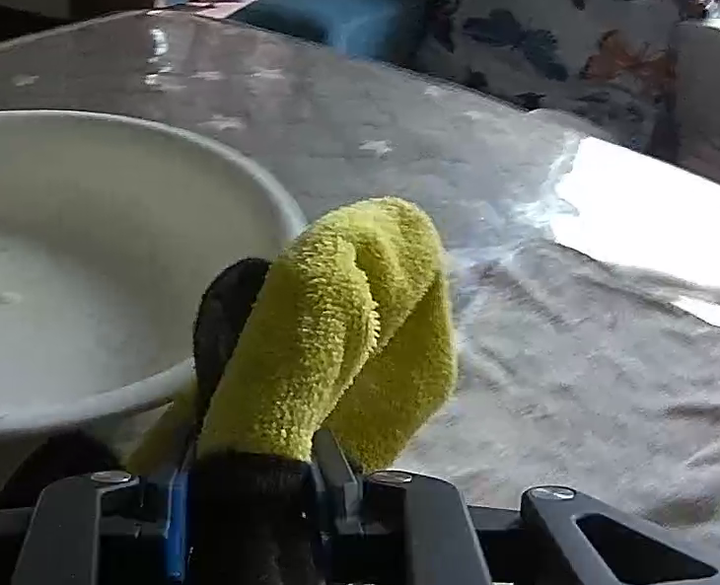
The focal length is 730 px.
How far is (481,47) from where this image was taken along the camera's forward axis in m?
1.629

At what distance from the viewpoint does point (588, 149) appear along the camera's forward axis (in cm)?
55.8

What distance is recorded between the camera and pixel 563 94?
160.2cm

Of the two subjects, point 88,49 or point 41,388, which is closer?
point 41,388

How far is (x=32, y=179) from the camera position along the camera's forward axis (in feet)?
1.048

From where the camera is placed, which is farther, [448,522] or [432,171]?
[432,171]

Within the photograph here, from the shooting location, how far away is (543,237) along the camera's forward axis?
41.3 centimetres

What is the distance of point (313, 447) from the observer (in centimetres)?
12.7

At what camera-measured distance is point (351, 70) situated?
607 millimetres

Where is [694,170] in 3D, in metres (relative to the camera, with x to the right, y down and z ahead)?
(0.766, -0.264, 1.538)

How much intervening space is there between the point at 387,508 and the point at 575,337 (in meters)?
0.252

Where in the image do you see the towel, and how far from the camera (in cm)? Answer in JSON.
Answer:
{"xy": [677, 396], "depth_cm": 31.2}

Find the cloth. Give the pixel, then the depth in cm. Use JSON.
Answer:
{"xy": [342, 327], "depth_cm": 13.6}

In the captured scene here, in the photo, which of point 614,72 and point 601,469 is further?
point 614,72

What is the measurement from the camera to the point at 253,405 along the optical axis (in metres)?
0.127

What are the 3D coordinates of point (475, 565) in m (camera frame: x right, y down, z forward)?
(0.013, 0.030, 0.077)

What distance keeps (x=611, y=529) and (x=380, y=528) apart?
0.032 meters

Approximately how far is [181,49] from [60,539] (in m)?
0.571

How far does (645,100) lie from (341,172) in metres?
1.372
